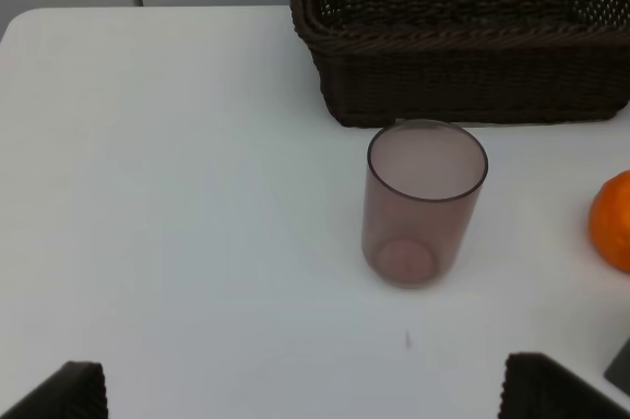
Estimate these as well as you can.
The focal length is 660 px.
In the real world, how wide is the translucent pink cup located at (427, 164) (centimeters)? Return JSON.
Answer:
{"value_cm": 6.4}
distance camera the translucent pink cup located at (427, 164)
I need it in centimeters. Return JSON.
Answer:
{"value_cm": 40.6}
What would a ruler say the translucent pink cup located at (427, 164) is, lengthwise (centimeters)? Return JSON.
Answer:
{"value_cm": 10.5}
